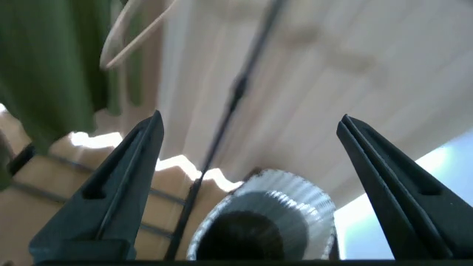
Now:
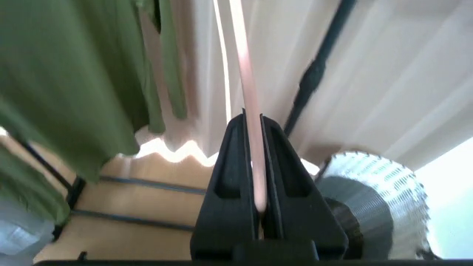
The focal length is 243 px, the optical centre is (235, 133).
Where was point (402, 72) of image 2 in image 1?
[332, 112]
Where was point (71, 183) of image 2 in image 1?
[14, 154]
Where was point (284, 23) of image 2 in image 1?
[239, 48]
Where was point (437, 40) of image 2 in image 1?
[358, 91]
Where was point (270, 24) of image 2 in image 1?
[227, 47]
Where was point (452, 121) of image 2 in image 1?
hidden
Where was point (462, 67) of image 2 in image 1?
[376, 118]
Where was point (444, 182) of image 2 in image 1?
[361, 218]
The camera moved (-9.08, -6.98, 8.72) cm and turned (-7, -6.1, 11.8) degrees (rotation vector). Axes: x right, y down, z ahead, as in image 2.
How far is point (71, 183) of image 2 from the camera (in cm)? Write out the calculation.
In image 1: (14, 154)
Lens distortion: small
With the camera's turn undone = (14, 154) rotated by (7, 6.1, -11.8) degrees = (65, 162)
Disparity in y = 162 - 183 = -21 px
Pixels from centre = 162 - 133 = 29 px
Depth = (focal length · move down - pixels from centre · move ahead) / disparity = (243 · (-6.98) - 29 · 8.72) / (-21) = (-1696.14 - 252.88) / (-21) = -1949.02 / (-21) = 92.8 cm
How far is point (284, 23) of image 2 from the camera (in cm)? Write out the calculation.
In image 1: (239, 48)
Lens distortion: small
With the camera's turn undone = (239, 48) rotated by (7, 6.1, -11.8) degrees = (244, 11)
Disparity in x = 244 - 284 = -40 px
Pixels from centre = 244 - 235 = 9 px
Depth = (focal length · move right - pixels from centre · move ahead) / disparity = (243 · (-9.08) - 9 · 8.72) / (-40) = (-2206.44 - 78.48) / (-40) = -2284.92 / (-40) = 57.1 cm
